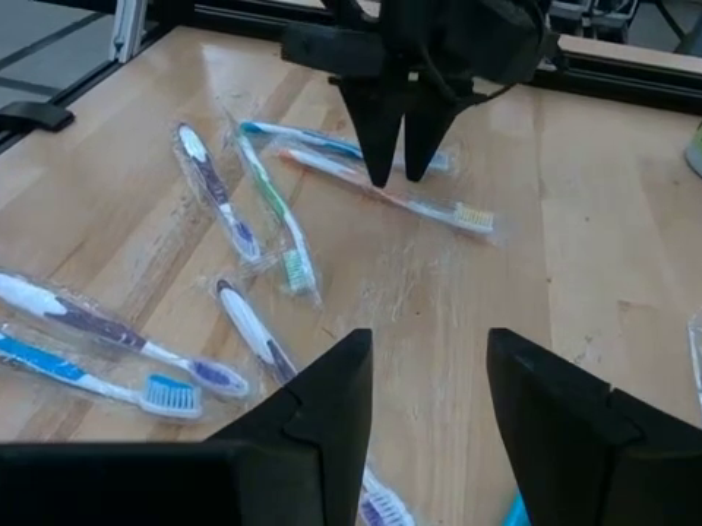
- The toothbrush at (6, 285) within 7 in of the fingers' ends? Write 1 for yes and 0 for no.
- 0
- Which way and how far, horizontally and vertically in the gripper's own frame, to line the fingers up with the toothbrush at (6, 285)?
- left 8.8 in / down 1.9 in
